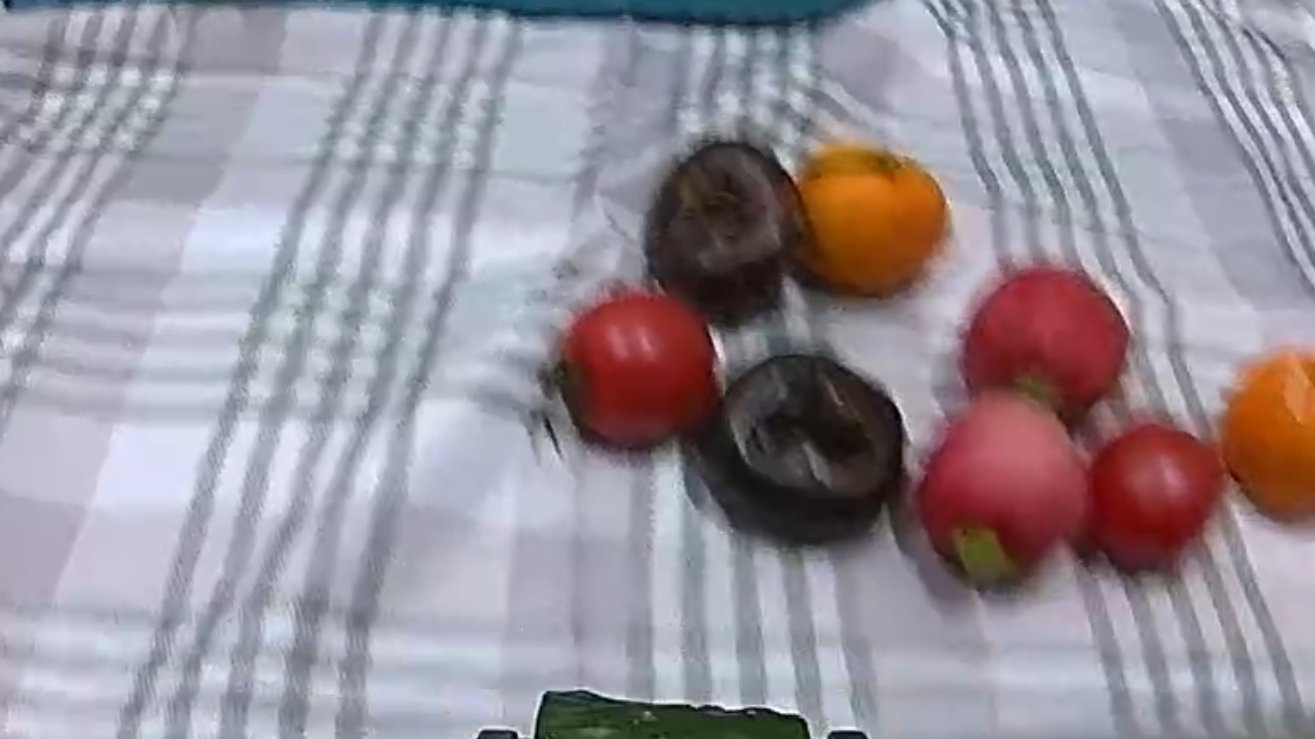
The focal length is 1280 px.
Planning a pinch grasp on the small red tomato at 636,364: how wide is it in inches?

1.3 inches

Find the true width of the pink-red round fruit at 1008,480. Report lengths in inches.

1.4 inches

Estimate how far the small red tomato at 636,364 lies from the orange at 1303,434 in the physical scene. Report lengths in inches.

6.1 inches

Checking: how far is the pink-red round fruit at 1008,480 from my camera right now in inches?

9.8 inches

